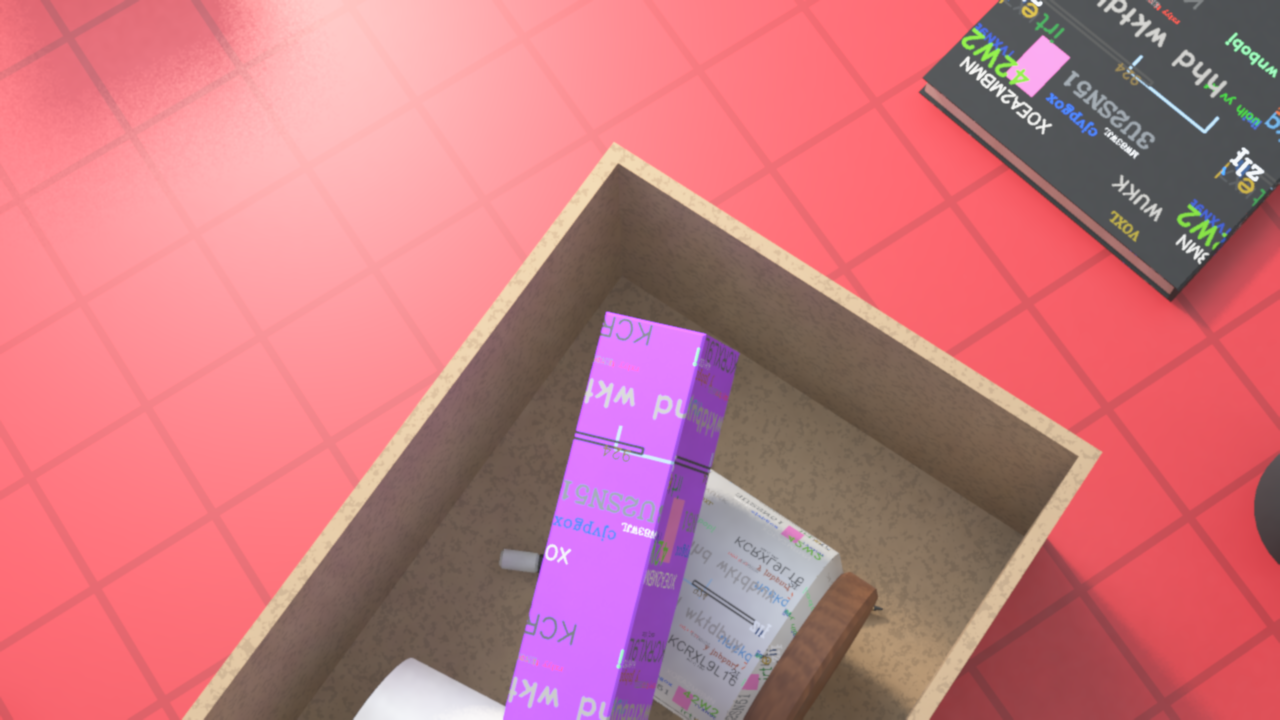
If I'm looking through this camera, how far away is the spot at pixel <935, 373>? ~78.0 centimeters
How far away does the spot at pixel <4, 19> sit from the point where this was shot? ~94.6 centimeters
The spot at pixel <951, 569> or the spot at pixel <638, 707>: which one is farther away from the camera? the spot at pixel <951, 569>
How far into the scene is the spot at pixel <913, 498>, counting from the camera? ~87.9 centimeters
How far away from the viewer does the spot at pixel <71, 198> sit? ~92.1 centimeters
